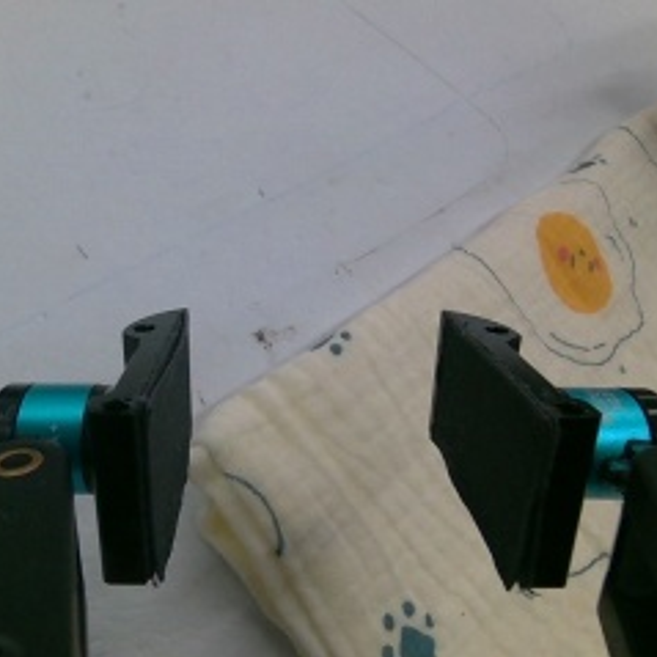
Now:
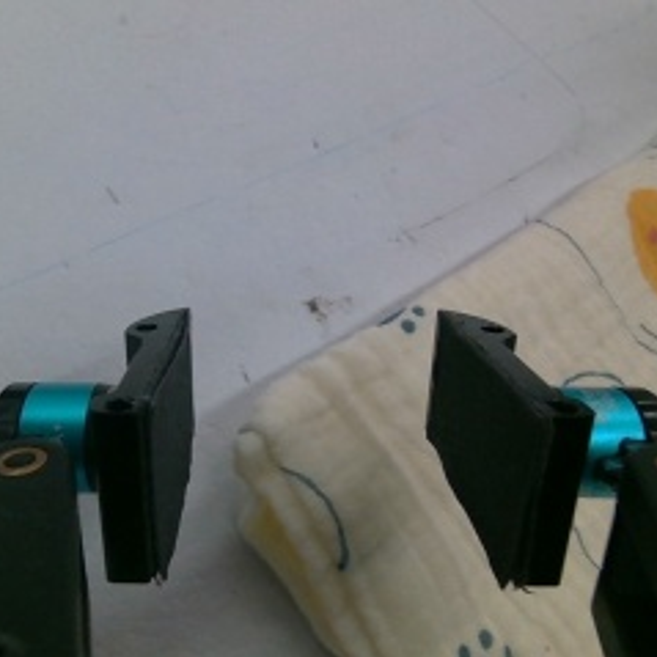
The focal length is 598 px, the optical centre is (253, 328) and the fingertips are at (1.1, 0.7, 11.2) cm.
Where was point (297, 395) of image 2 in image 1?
[238, 413]
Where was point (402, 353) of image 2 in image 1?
[332, 372]
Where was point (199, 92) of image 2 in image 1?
[156, 154]
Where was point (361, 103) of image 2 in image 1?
[302, 152]
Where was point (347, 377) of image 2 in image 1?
[282, 396]
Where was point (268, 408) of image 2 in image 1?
[211, 425]
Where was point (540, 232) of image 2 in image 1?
[457, 258]
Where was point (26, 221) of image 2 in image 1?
[8, 279]
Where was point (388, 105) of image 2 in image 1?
[327, 153]
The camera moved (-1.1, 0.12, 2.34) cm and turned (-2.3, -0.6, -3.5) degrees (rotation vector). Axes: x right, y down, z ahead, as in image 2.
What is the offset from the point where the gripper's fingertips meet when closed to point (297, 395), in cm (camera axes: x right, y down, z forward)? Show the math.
Same point in image 1: (238, 413)
Lens distortion: small
Corrected for the turn = (238, 413) rotated by (2.3, 0.6, 3.5) degrees = (240, 388)
Shift in x = 240 - 297 = -57 px
Pixels from centre = 240 - 253 = -13 px
Depth = (focal length * move right - pixels from centre * move ahead) / shift = (598 * (-1.1) - (-13) * 2.34) / (-57) = (-657.8 - (-30.42)) / (-57) = -627.38 / (-57) = 11.0 cm
Right of the camera = (x - centre x) * depth / focal length = (297 - 253) * 11.0 / 598 = 0.8 cm
Down from the camera = (y - centre y) * depth / focal length = (395 - 328) * 11.0 / 598 = 1.2 cm
Offset = (right, down, depth) - fingertips = (0.8, 1.2, 11.0) - (1.1, 0.7, 11.2) = (-0.3, 0.5, -0.2) cm
Is that point where the fingertips would close? yes
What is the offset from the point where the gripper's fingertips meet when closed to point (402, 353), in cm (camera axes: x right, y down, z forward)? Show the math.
Same point in image 1: (332, 372)
Lens distortion: small
Corrected for the turn = (332, 372) rotated by (2.3, 0.6, 3.5) degrees = (336, 353)
Shift in x = 336 - 402 = -66 px
Pixels from centre = 336 - 253 = 83 px
Depth = (focal length * move right - pixels from centre * move ahead) / shift = (598 * (-1.1) - 83 * 2.34) / (-66) = (-657.8 - 194.22) / (-66) = -852.02 / (-66) = 12.9 cm
Right of the camera = (x - centre x) * depth / focal length = (402 - 253) * 12.9 / 598 = 3.2 cm
Down from the camera = (y - centre y) * depth / focal length = (353 - 328) * 12.9 / 598 = 0.5 cm
Offset = (right, down, depth) - fingertips = (3.2, 0.5, 12.9) - (1.1, 0.7, 11.2) = (2.1, -0.2, 1.7) cm
Is that point where the fingertips would close? no
